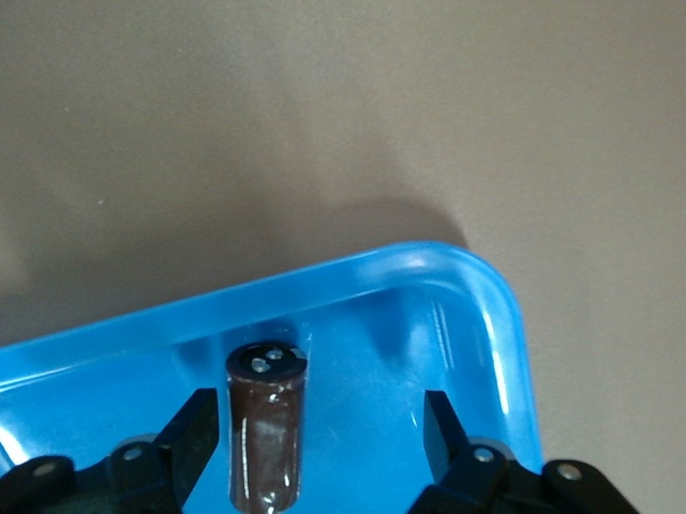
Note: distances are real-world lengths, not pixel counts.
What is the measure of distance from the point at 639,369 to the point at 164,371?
0.665 ft

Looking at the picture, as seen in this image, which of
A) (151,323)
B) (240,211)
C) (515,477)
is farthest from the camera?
(240,211)

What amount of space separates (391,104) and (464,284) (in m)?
0.067

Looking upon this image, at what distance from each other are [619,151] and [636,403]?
11.4cm

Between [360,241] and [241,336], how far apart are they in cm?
6.1

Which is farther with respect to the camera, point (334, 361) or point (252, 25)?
point (334, 361)

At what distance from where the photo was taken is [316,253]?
0.160m

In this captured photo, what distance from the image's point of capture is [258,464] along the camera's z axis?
5.99 inches

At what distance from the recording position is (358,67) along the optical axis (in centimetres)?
14.1

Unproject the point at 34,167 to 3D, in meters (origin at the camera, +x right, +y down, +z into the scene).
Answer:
(-0.111, -0.034, 0.147)

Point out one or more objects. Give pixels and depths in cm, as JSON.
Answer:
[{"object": "upright capacitor", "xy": [264, 429], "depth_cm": 14.8}]

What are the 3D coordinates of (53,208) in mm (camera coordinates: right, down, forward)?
(-108, -20, 151)

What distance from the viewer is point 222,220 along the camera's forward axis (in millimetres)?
155

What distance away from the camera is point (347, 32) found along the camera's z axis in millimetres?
138

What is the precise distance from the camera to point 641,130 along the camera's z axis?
0.150m

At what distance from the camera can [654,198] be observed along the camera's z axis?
15.8 cm

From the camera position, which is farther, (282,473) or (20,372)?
(282,473)

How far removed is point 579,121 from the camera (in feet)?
0.488
